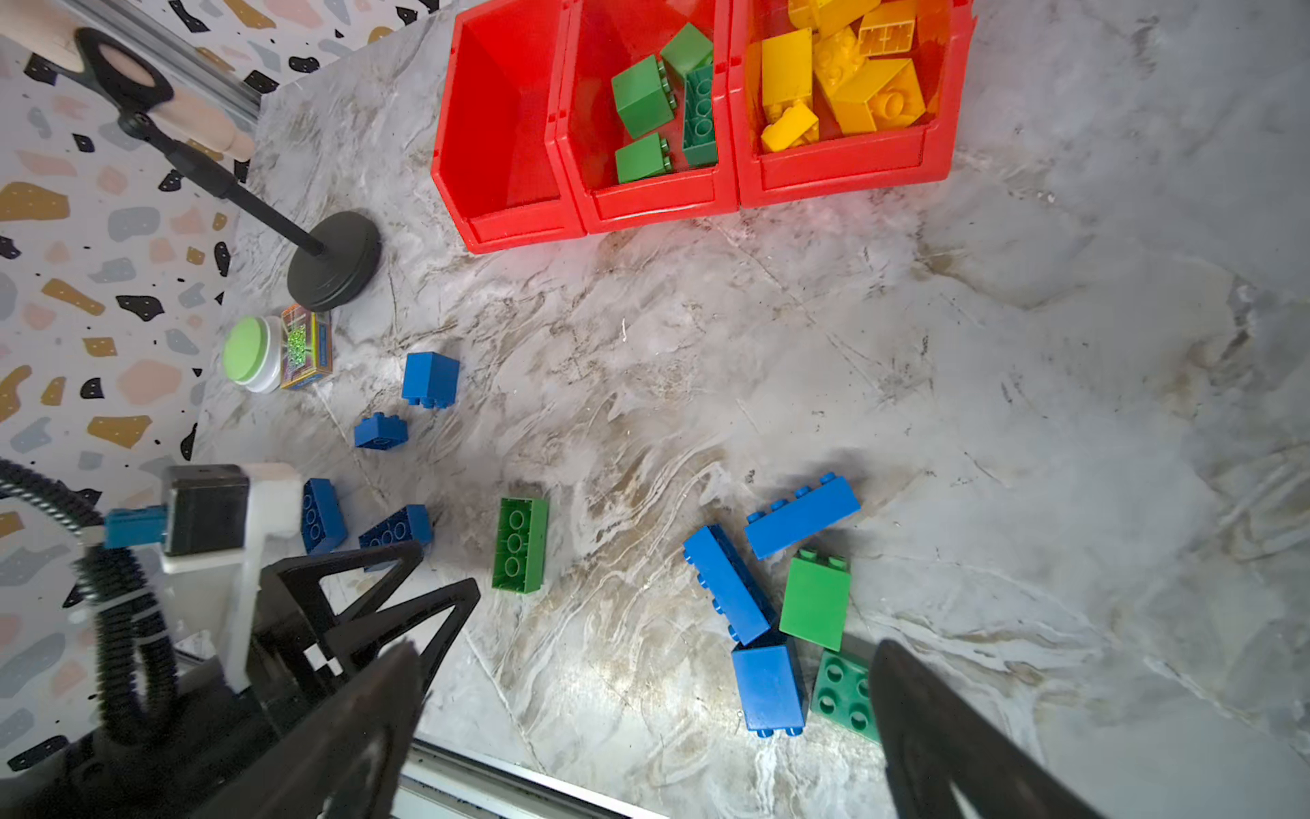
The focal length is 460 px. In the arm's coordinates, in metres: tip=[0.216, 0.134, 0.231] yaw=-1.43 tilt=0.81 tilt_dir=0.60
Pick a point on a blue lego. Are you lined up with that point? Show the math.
Blue lego: at (780, 527)
Going straight down, the gripper lands at: (788, 571)
Error right in the picture ≈ 0.002 m
Error up in the picture ≈ 0.026 m
Picture right, in the arm's axes = (cos(yaw), sin(yaw)) = (cos(-1.43), sin(-1.43)) = (0.140, -0.990)
Picture up, in the arm's axes = (-sin(yaw), cos(yaw)) = (0.990, 0.140)
Move = error right × picture right + error up × picture up = 0.002 × (0.140, -0.990) + 0.026 × (0.990, 0.140) = (0.026, 0.002) m
Goal = tip + move = (0.216, 0.134) + (0.026, 0.002) = (0.242, 0.136) m
Distance to move = √(0.026² + 0.002²) = 0.026 m
Lined up (within 0.02 m)? 0.026 ≥ 0.02, so no
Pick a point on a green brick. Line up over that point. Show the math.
Green brick: at (816, 598)
Going straight down, the gripper lands at: (788, 571)
Error right in the picture ≈ 0.019 m
Error up in the picture ≈ -0.010 m
Picture right, in the arm's axes = (cos(yaw), sin(yaw)) = (cos(-1.43), sin(-1.43)) = (0.140, -0.990)
Picture up, in the arm's axes = (-sin(yaw), cos(yaw)) = (0.990, 0.140)
Move = error right × picture right + error up × picture up = 0.019 × (0.140, -0.990) + (-0.010) × (0.990, 0.140) = (-0.007, -0.020) m
Goal = tip + move = (0.216, 0.134) + (-0.007, -0.020) = (0.209, 0.114) m
Distance to move = √((-0.007)² + (-0.020)²) = 0.021 m
Lined up before the move (within 0.02 m)? 0.021 ≥ 0.02, so no
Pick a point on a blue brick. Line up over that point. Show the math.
Blue brick: at (430, 370)
Going straight down, the gripper lands at: (788, 571)
Error right in the picture ≈ -0.282 m
Error up in the picture ≈ 0.150 m
Picture right, in the arm's axes = (cos(yaw), sin(yaw)) = (cos(-1.43), sin(-1.43)) = (0.140, -0.990)
Picture up, in the arm's axes = (-sin(yaw), cos(yaw)) = (0.990, 0.140)
Move = error right × picture right + error up × picture up = -0.282 × (0.140, -0.990) + 0.150 × (0.990, 0.140) = (0.109, 0.300) m
Goal = tip + move = (0.216, 0.134) + (0.109, 0.300) = (0.325, 0.434) m
Distance to move = √(0.109² + 0.300²) = 0.319 m
Lined up before the move (within 0.02 m)? 0.319 ≥ 0.02, so no
